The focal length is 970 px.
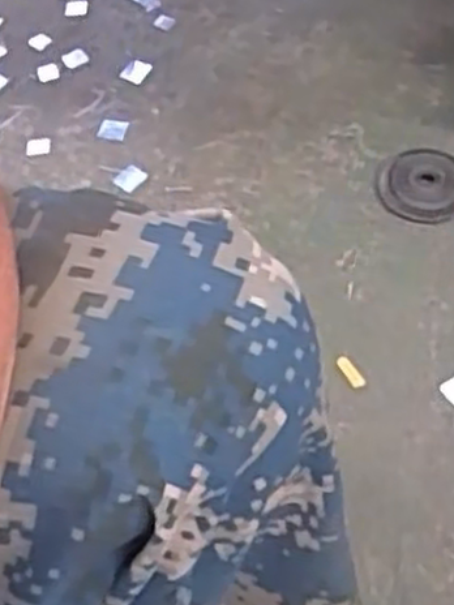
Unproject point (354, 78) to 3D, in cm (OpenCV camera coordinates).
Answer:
(13.4, -23.5, 99.6)

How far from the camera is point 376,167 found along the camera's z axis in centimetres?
94.1

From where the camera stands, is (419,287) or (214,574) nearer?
(214,574)

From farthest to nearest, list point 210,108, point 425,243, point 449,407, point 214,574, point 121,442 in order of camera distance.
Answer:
point 210,108 > point 425,243 > point 449,407 > point 214,574 > point 121,442

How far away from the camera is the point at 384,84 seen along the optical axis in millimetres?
997

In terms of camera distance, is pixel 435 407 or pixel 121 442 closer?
pixel 121 442

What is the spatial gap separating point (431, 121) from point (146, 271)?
2.370ft

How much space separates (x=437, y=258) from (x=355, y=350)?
0.408 feet

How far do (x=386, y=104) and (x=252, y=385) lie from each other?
729 mm

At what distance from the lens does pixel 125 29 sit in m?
1.075

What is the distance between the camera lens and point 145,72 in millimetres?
1022

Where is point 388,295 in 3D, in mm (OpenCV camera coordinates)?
(143, -6, 855)

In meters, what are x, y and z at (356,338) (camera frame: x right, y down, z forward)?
(0.111, 0.030, 0.830)

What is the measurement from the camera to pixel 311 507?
0.392 metres

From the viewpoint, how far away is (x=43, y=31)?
1085 mm

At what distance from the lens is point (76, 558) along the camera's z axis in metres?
0.310

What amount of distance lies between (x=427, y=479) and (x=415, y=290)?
176 mm

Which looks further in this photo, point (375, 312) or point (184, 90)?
point (184, 90)

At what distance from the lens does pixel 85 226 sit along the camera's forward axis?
0.319m

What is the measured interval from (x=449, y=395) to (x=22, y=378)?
553 mm

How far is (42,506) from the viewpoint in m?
0.300

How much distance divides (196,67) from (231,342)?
0.778 meters

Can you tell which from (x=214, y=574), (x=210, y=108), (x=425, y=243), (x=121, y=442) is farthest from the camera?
(x=210, y=108)
